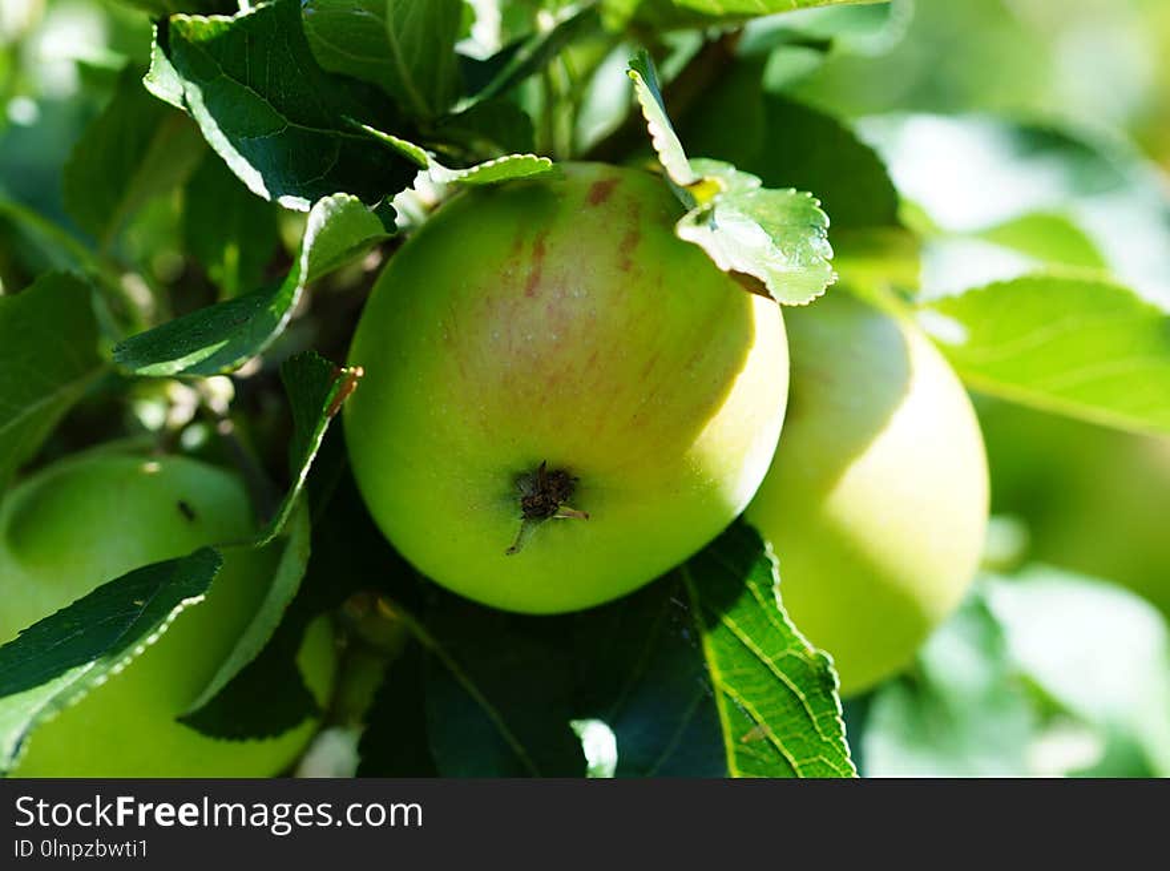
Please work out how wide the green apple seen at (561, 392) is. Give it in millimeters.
Approximately 68 mm.
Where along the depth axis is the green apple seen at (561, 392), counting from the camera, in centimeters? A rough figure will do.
I'd estimate 32 cm.
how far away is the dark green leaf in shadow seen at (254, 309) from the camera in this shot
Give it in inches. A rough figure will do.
I'd estimate 12 in.
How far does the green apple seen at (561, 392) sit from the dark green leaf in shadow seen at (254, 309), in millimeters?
50 mm or so.
